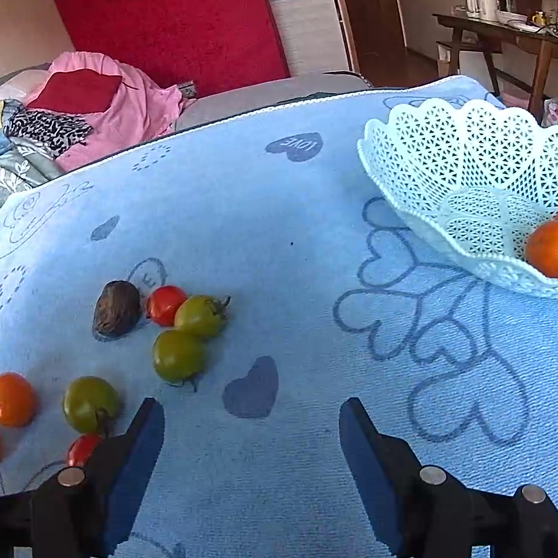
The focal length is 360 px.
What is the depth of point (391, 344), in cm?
18.1
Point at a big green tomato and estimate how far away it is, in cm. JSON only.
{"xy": [90, 400], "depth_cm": 18.3}
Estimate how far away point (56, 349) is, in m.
0.255
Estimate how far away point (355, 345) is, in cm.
18.9
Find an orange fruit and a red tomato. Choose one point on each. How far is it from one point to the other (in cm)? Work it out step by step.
Orange fruit: pixel (552, 248), depth ≈ 14.6 cm
Red tomato: pixel (165, 299), depth ≈ 22.7 cm
Offset across the image ≈ 22.3 cm
Depth offset = 22.7 − 14.6 = 8.1 cm
Straight-line distance = √(offset across the image² + depth offset²) = √(22.3² + 8.1²) = 23.7 cm
